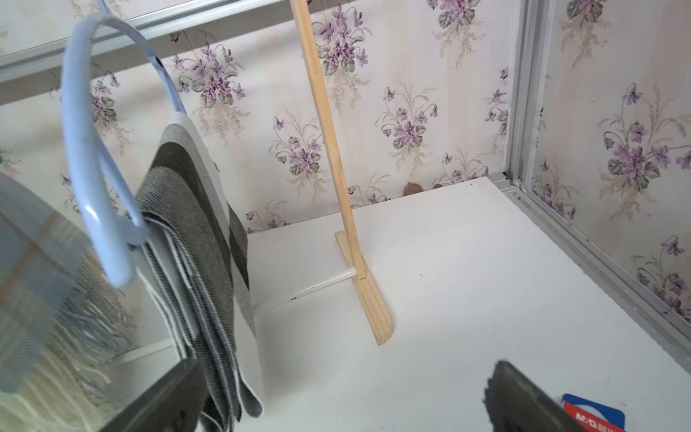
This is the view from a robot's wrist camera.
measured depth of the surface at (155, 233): 0.189 m
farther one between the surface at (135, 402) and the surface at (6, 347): the surface at (6, 347)
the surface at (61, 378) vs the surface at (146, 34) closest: the surface at (61, 378)
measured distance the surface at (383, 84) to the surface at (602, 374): 0.486 m
